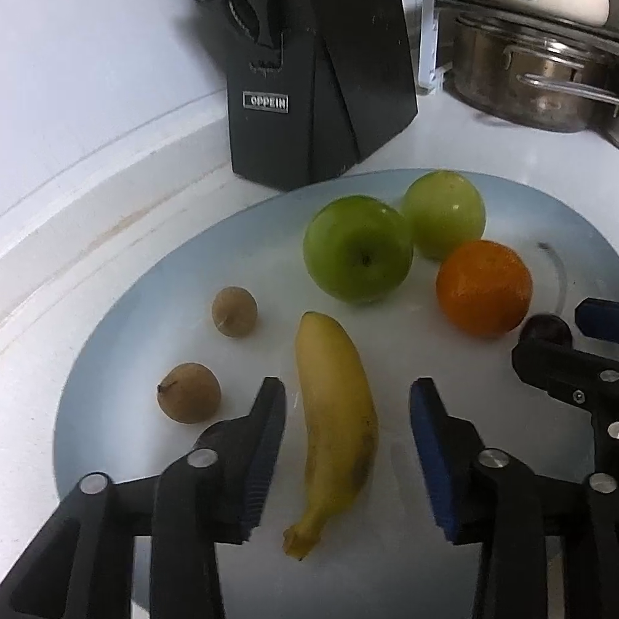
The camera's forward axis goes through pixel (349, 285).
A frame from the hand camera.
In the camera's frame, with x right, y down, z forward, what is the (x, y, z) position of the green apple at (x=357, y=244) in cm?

(0.4, -2.0, 16.3)

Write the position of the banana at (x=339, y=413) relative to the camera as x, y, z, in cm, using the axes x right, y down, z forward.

(-0.3, 4.2, 12.7)

